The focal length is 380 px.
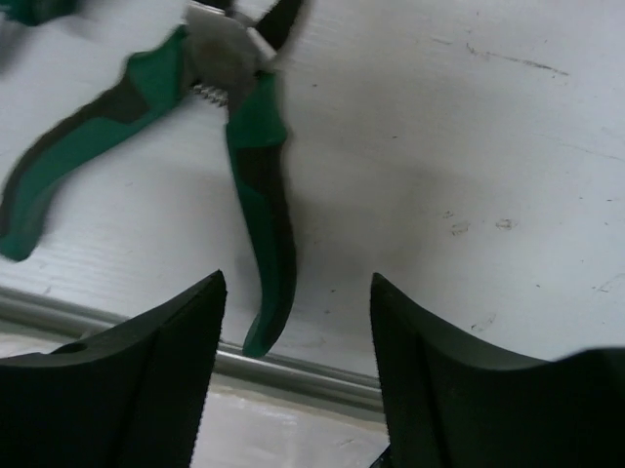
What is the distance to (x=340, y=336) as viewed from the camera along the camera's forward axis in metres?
0.180

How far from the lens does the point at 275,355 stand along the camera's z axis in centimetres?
19.7

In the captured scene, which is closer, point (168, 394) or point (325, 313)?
point (168, 394)

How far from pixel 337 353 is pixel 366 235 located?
0.075m

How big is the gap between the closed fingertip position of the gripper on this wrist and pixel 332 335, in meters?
0.046

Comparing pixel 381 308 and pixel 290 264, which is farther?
pixel 290 264

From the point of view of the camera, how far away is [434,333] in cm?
8.8

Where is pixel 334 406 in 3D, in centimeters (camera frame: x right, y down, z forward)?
(1.3, 9.6, 22.1)

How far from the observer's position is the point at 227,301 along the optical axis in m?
0.177

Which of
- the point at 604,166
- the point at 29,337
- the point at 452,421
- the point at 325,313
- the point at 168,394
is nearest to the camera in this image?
the point at 452,421

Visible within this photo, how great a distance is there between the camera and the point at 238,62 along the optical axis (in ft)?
0.318

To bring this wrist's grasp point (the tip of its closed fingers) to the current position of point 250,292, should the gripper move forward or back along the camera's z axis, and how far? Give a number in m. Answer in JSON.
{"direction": "forward", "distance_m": 0.021}

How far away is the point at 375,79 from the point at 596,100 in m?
0.061

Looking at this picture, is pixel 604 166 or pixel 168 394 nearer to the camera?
pixel 168 394

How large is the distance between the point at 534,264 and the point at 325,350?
0.101 meters

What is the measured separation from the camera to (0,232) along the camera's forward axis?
14.4cm

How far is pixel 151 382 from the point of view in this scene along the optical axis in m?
0.084

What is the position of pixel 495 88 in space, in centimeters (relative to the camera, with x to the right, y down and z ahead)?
(5.1, -4.2, 10.6)

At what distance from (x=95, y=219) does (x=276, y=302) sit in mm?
82

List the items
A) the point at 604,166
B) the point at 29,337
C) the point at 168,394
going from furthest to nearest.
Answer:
1. the point at 29,337
2. the point at 604,166
3. the point at 168,394

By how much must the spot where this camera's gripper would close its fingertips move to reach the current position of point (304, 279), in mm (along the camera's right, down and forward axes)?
(3, 0, 11)

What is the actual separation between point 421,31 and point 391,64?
0.011 m

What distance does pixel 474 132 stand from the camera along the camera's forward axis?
4.47 inches

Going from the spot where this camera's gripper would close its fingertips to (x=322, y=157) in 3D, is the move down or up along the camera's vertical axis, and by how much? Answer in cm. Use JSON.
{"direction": "up", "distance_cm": 4.4}

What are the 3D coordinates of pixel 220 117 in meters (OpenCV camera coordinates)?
(-0.030, -0.039, 0.122)

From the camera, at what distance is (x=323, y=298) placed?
16.6cm

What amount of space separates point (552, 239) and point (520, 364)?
86 mm
